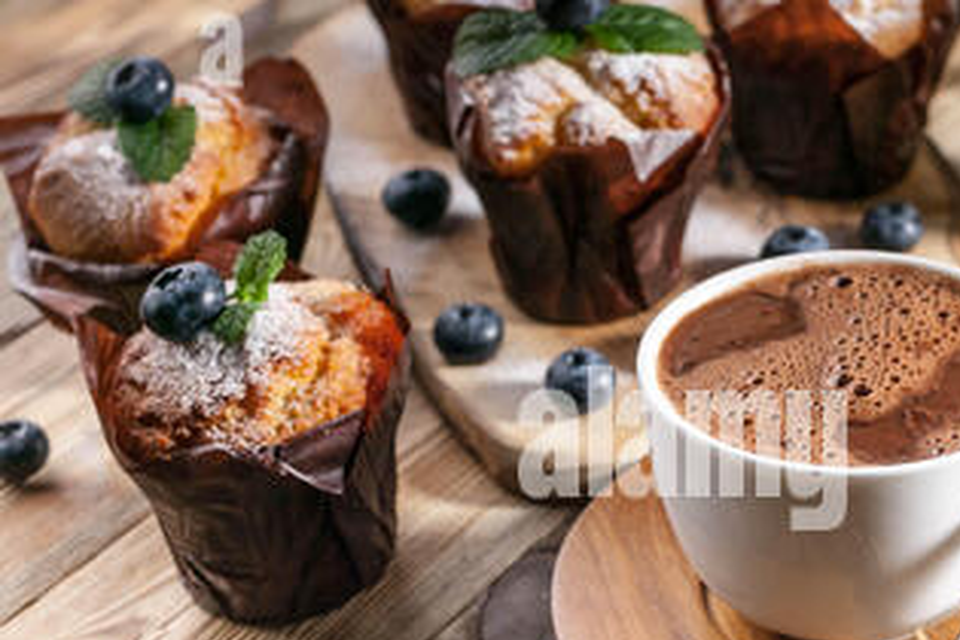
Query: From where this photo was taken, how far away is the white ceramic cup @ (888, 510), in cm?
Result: 55.0 centimeters
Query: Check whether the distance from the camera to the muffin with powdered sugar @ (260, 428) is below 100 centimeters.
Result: Yes
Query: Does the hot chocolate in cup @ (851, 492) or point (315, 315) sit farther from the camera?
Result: Point (315, 315)
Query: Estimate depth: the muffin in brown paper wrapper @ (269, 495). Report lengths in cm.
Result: 60.6 centimeters
